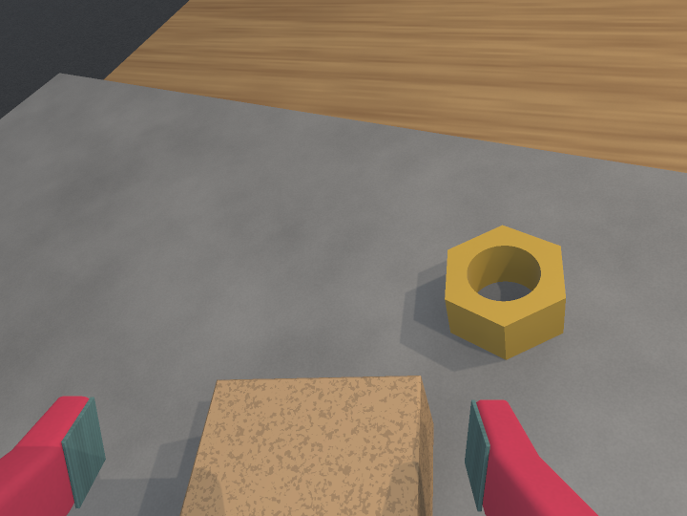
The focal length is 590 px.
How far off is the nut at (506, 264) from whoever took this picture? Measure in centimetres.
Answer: 21.7 cm
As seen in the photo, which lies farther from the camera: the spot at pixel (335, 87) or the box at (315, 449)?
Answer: The spot at pixel (335, 87)
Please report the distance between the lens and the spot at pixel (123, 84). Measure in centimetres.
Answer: 40.4 cm
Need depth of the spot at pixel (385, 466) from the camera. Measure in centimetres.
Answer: 15.5 cm
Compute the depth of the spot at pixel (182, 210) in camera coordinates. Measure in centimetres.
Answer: 29.8 cm
